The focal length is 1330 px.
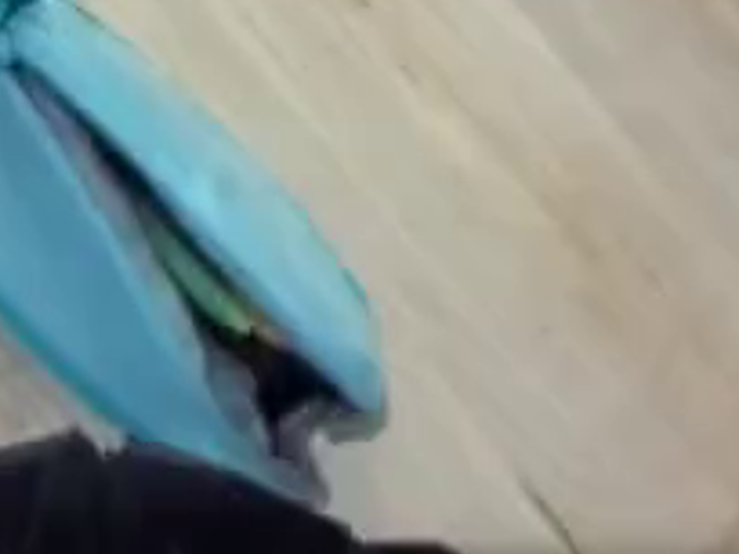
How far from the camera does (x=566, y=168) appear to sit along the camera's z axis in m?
0.44

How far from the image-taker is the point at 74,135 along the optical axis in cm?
33.5

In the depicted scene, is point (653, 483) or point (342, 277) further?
point (653, 483)

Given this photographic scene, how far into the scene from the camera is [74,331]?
14.78 inches

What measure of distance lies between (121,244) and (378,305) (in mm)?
104

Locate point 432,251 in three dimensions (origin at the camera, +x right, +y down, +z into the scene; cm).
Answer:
(1.8, -0.7, 42.7)

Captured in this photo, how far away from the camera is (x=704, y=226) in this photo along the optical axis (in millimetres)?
437

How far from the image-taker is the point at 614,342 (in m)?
0.43

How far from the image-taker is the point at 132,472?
174 mm

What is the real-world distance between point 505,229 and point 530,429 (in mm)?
62

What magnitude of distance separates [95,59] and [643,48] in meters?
0.19

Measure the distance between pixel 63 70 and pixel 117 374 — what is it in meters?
0.09

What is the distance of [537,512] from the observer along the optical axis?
0.41 metres

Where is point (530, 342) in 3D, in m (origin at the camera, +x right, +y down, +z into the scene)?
(0.047, 0.021, 0.424)

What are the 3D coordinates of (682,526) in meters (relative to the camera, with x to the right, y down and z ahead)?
(0.091, 0.075, 0.418)

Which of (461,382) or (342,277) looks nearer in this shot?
(342,277)

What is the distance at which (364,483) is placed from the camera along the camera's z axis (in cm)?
41.0

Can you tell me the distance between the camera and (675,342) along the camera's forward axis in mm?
429

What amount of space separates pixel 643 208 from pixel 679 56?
0.05 m

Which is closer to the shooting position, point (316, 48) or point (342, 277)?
point (342, 277)

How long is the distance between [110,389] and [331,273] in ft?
0.24
